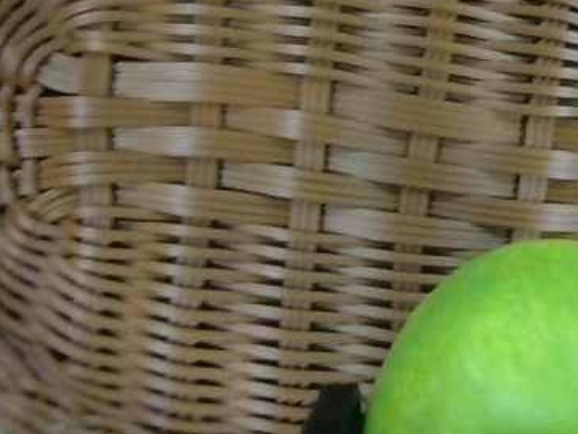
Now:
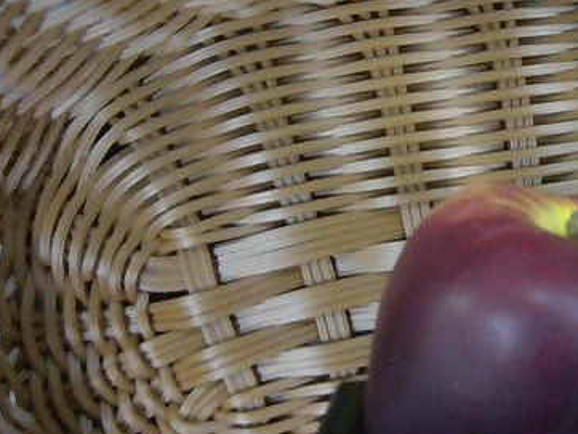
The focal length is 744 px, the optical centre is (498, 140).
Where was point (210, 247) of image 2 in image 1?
[114, 60]
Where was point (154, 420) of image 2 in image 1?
[3, 209]
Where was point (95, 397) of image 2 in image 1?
out of view
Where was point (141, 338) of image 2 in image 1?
[20, 126]
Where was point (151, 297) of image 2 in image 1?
[44, 91]
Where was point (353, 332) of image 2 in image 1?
[219, 184]
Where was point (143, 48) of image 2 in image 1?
out of view
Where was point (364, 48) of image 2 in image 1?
out of view
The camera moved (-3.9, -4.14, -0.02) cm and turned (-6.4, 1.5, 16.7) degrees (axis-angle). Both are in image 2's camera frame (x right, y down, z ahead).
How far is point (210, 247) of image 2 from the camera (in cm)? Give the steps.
In image 1: (114, 60)
Lens distortion: small
Without the rotation = (114, 60) rotated by (6.4, -1.5, -16.7) degrees = (66, 95)
Disparity in y = 95 - 247 = -152 px
Pixels from centre = 95 - 140 = -45 px
Depth = (focal length * move down - pixels from centre * move ahead) / disparity = (744 * (-4.14) - (-45) * (-0.02)) / (-152) = (-3080.16 - 0.9) / (-152) = -3081.06 / (-152) = 20.3 cm
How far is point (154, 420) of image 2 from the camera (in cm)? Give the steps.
In image 1: (3, 209)
Lens distortion: small
Without the rotation = (3, 209) rotated by (6.4, -1.5, -16.7) degrees = (11, 270)
Disparity in y = 270 - 420 = -150 px
Pixels from centre = 270 - 140 = 130 px
Depth = (focal length * move down - pixels from centre * move ahead) / disparity = (744 * (-4.14) - 130 * (-0.02)) / (-150) = (-3080.16 - (-2.6)) / (-150) = -3077.56 / (-150) = 20.5 cm
